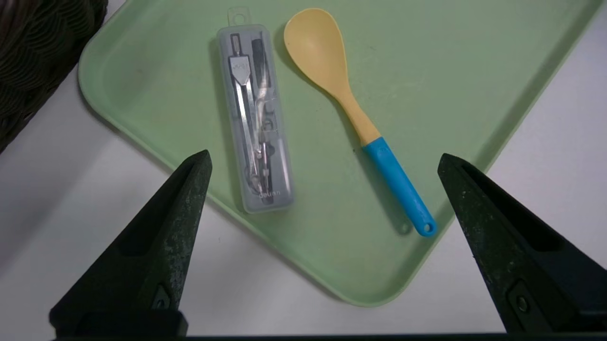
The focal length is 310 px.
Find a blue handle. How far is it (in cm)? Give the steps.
Position in the image: (378, 150)
Edge pixels: (372, 141), (431, 235)
Size in pixels = √((431 − 372)² + (235 − 141)²) = 111 px
Real size ≈ 7.6 cm
Distance = focal length × real size ÷ size in pixels = 310 × 7.6 ÷ 111 = 21.2 cm
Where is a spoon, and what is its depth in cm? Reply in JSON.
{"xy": [313, 34], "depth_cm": 21.6}
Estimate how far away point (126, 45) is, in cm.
20.8
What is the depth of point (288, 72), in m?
0.220
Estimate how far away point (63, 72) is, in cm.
19.6
